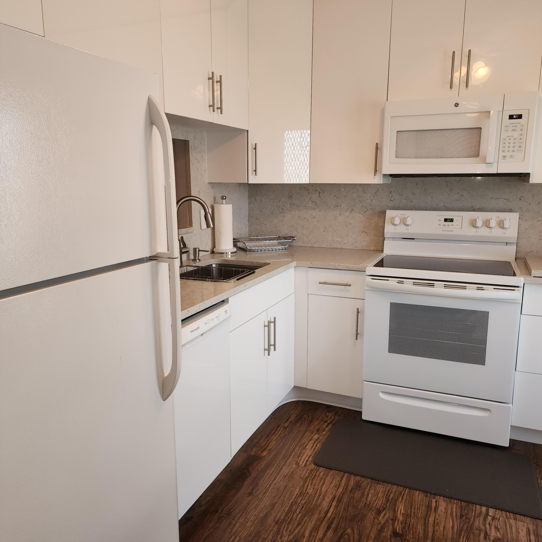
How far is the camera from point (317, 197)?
3094 mm

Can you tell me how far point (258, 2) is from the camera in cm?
251

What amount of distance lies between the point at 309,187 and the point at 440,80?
1.05 metres

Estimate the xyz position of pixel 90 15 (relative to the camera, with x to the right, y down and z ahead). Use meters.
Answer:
(-0.55, -0.78, 1.39)

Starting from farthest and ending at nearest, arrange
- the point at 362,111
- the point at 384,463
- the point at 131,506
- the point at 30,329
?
the point at 362,111, the point at 384,463, the point at 131,506, the point at 30,329

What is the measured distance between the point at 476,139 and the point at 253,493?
6.57ft

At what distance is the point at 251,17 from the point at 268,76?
12.7 inches

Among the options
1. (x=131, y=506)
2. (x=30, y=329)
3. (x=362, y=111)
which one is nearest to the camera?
(x=30, y=329)

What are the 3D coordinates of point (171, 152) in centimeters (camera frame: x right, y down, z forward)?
(-25, -29, 113)

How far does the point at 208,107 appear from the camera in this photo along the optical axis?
215 centimetres

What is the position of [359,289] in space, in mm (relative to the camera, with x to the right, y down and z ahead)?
(482, 103, 2477)

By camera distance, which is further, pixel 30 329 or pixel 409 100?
pixel 409 100

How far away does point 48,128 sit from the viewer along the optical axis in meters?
0.85

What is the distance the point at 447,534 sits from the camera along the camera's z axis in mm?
1748

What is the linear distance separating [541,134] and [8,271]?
7.89 ft

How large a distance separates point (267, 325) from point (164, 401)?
3.51 feet

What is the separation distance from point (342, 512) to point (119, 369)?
1272 mm

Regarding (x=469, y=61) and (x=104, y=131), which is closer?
(x=104, y=131)

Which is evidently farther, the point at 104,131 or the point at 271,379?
the point at 271,379

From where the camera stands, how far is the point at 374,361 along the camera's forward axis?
2439 millimetres

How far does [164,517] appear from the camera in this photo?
1.32 m

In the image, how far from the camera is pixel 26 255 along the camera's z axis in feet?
2.71

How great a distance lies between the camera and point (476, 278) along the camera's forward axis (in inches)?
85.1
